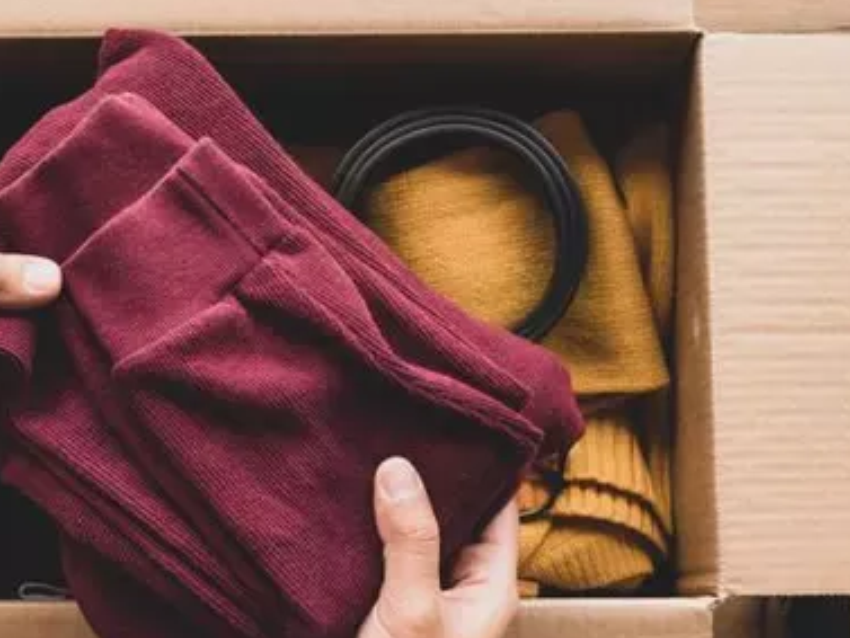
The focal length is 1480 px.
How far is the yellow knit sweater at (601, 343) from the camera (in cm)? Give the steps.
Edge pixels: (465, 146), (656, 586)
True size ≈ 24.2 cm
Apparent size = √((656 - 465)² + (586 - 146)²) = 480 px
Depth = focal length · true size / apparent size = 1480 · 24.2 / 480 = 74.6 cm
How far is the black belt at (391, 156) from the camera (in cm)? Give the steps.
Edge pixels: (355, 139), (574, 301)
True size ≈ 13.3 cm
Apparent size = √((574 - 355)² + (301 - 139)²) = 272 px
Depth = focal length · true size / apparent size = 1480 · 13.3 / 272 = 72.4 cm
